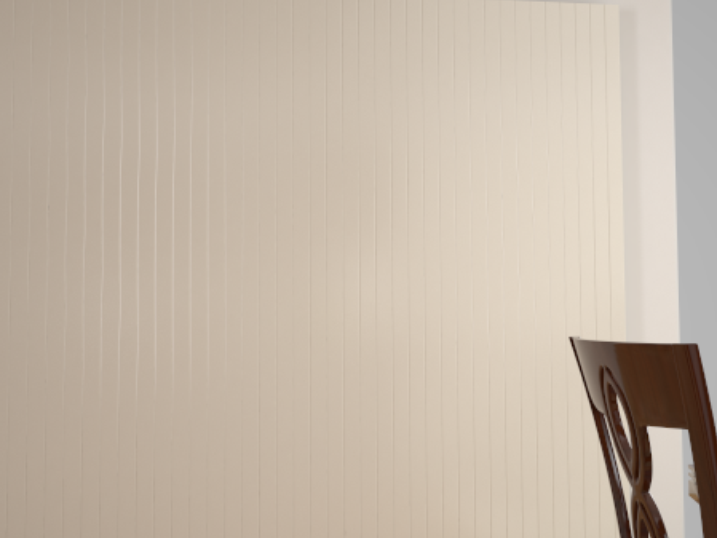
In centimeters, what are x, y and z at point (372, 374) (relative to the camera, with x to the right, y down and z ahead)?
(5, 32, 433)

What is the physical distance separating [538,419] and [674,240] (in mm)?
760

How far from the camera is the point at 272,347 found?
168 inches

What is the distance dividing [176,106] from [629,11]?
1529mm

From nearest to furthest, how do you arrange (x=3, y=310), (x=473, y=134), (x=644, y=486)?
1. (x=644, y=486)
2. (x=3, y=310)
3. (x=473, y=134)

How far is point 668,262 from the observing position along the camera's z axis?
181 inches

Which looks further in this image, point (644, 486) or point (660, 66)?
point (660, 66)

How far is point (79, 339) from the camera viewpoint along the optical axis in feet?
13.7

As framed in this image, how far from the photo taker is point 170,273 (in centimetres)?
422

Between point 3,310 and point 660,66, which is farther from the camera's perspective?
point 660,66

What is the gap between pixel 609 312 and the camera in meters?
4.48

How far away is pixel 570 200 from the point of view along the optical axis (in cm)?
446

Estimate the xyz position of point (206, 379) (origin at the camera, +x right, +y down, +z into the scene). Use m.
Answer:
(-0.44, 0.32, 4.23)

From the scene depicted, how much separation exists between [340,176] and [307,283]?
1.12ft

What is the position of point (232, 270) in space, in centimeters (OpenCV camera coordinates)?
(-37, 0, 426)

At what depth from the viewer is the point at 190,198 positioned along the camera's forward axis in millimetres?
4239

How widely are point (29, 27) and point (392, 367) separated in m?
1.47

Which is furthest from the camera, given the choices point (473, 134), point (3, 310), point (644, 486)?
point (473, 134)

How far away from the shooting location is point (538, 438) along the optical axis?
4.42 meters

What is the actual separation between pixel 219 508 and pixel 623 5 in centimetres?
206

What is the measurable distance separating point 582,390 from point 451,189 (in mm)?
761

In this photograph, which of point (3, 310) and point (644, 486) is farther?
point (3, 310)

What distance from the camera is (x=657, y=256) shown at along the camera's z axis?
181 inches
